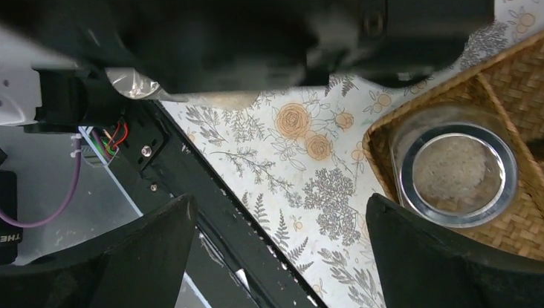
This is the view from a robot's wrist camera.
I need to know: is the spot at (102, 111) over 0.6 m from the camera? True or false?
False

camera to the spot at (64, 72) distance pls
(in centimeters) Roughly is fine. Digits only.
34

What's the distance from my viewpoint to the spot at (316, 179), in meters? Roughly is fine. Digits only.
0.35

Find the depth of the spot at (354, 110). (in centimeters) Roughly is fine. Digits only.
33

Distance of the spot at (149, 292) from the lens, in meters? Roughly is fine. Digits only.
0.10

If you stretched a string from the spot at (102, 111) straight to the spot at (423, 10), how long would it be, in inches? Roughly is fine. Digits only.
16

